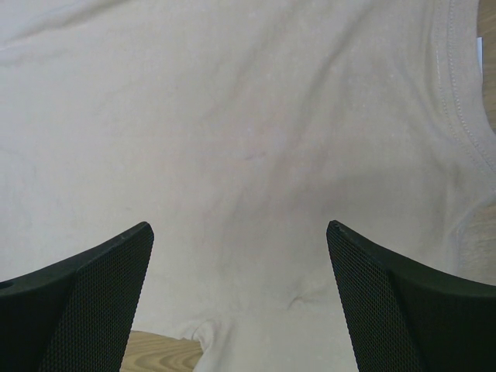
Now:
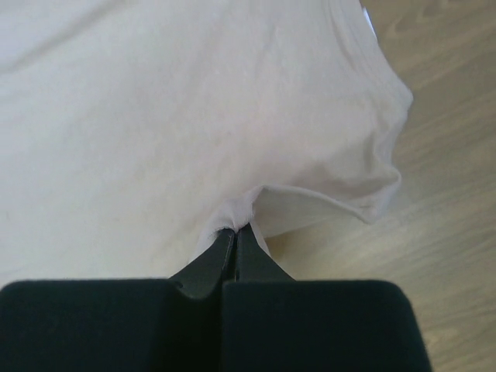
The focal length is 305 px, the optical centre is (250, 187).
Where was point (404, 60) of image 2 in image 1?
out of view
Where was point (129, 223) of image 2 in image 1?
[134, 210]
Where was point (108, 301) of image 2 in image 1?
on the gripper
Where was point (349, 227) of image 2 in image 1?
hidden
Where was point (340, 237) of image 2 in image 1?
hidden
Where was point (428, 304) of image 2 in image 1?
out of view
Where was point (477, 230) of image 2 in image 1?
out of view
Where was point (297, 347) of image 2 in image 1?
on the gripper
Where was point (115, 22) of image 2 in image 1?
out of view
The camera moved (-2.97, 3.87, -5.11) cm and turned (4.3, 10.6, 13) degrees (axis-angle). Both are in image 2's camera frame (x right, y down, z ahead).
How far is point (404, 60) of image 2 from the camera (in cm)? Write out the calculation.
In image 1: out of view, so can't triangulate
Depth by eye ≈ 28.0 cm
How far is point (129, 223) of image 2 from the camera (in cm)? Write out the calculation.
In image 1: (134, 210)
Lens distortion: small
Without the rotation = (134, 210) rotated by (-4.3, -10.6, -13) degrees = (74, 272)
Disparity in x = 74 - 129 = -55 px
Pixels from centre = 74 - 250 = -176 px
Depth = (focal length · move right - pixels from centre · move ahead) / disparity = (305 · (-2.97) - (-176) · (-5.11)) / (-55) = (-905.85 - 899.36) / (-55) = -1805.21 / (-55) = 32.8 cm
